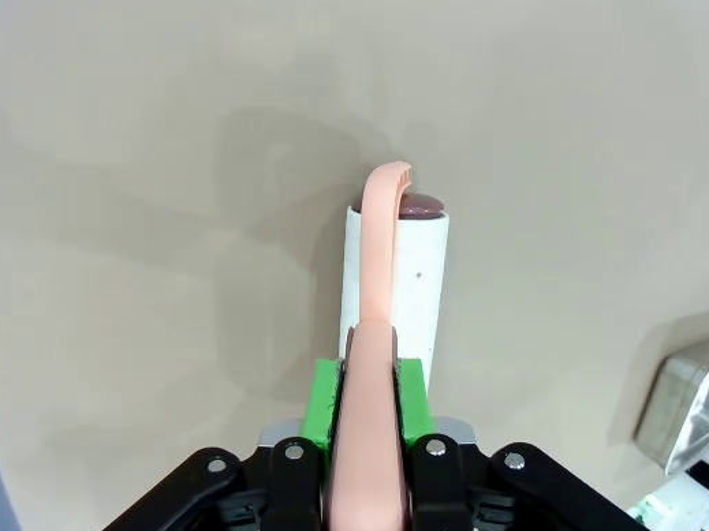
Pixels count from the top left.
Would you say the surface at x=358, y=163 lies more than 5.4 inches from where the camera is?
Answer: Yes.
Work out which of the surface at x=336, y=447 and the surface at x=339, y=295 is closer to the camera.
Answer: The surface at x=336, y=447.
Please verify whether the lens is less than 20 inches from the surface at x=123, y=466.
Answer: Yes.
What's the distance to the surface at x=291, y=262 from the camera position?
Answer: 9.1 inches.
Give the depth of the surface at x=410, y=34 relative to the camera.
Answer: 8.7 inches.
